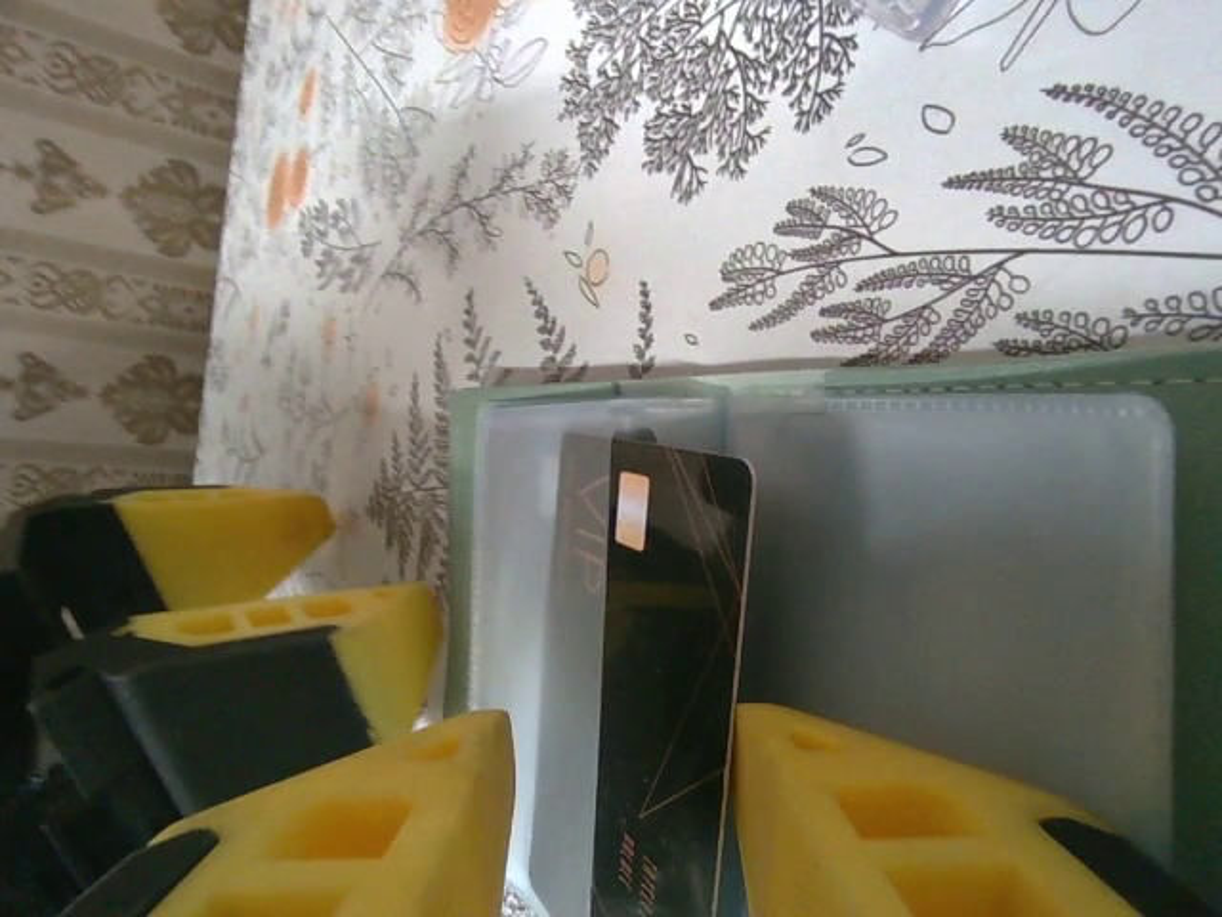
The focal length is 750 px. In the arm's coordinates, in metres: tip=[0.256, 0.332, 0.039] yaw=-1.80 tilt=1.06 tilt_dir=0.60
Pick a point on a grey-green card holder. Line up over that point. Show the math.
Grey-green card holder: at (955, 574)
Going straight down, the gripper lands at: (680, 733)
Offset right in the picture ~ 0.033 m
Offset up in the picture ~ 0.020 m
Picture right, in the arm's axes = (cos(yaw), sin(yaw)) = (cos(-1.80), sin(-1.80)) = (-0.227, -0.974)
Picture up, in the arm's axes = (-sin(yaw), cos(yaw)) = (0.974, -0.227)
Move = offset right * picture right + offset up * picture up = 0.033 * (-0.227, -0.974) + 0.020 * (0.974, -0.227) = (0.012, -0.037) m
Target = tip + move = (0.256, 0.332) + (0.012, -0.037) = (0.268, 0.295) m
Distance to move = sqrt(0.012**2 + (-0.037)**2) = 0.039 m
Lined up already (within 0.02 m)? 0.039 >= 0.02, so no
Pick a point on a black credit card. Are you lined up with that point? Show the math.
Black credit card: at (669, 631)
Going straight down, the gripper lands at: (680, 733)
Offset right in the picture ~ 0.000 m
Offset up in the picture ~ 0.014 m
Picture right, in the arm's axes = (cos(yaw), sin(yaw)) = (cos(-1.80), sin(-1.80)) = (-0.227, -0.974)
Picture up, in the arm's axes = (-sin(yaw), cos(yaw)) = (0.974, -0.227)
Move = offset right * picture right + offset up * picture up = 0.000 * (-0.227, -0.974) + 0.014 * (0.974, -0.227) = (0.014, -0.003) m
Target = tip + move = (0.256, 0.332) + (0.014, -0.003) = (0.270, 0.329) m
Distance to move = sqrt(0.014**2 + (-0.003)**2) = 0.014 m
Lined up (within 0.02 m)? 0.014 < 0.02, so yes
